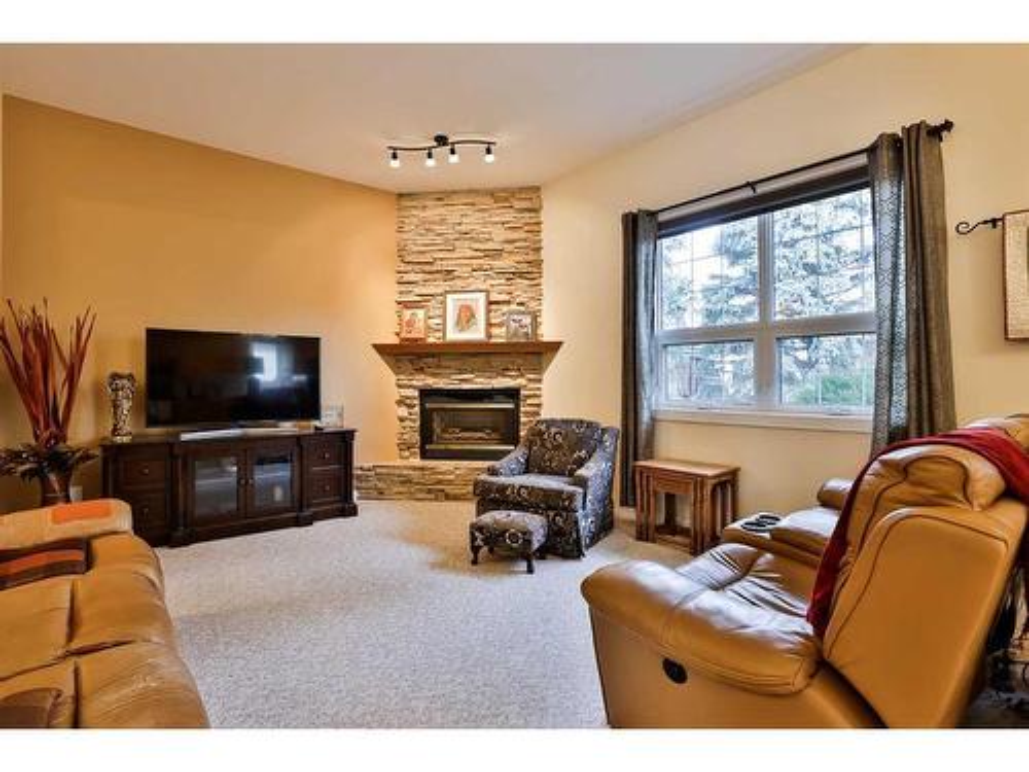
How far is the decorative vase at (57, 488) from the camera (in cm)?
342.8
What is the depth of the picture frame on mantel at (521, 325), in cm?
531.2
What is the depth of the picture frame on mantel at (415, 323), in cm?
553.1
